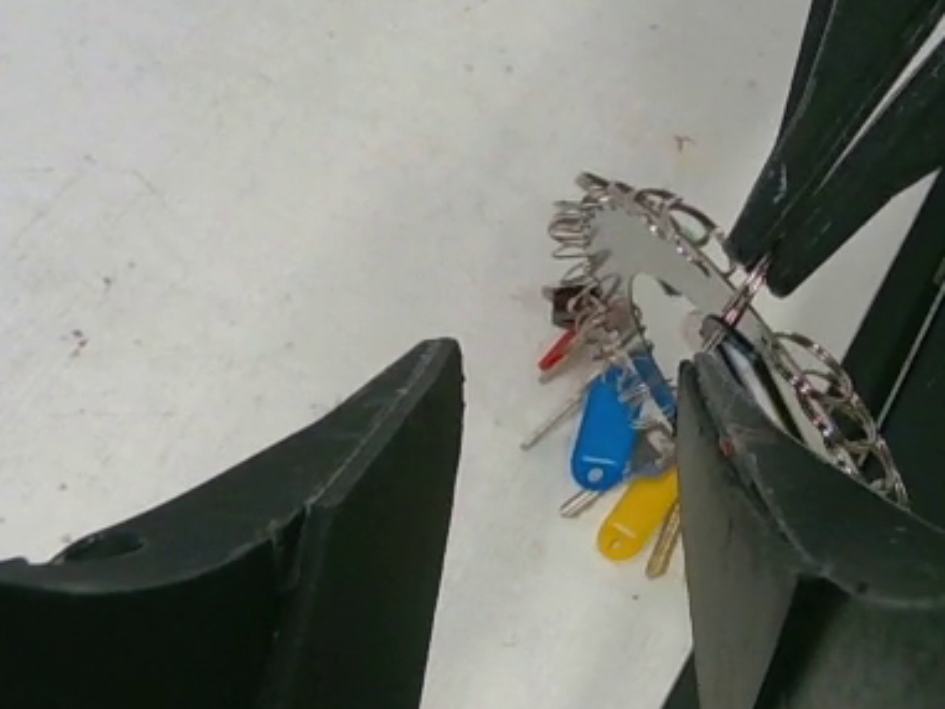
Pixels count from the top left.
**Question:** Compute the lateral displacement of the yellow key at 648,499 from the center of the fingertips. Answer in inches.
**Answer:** 0.9 right

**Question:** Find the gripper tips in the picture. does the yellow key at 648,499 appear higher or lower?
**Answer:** lower

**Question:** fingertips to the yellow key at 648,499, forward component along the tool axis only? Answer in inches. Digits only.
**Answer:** 3.2

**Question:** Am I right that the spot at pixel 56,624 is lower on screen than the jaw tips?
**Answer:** yes

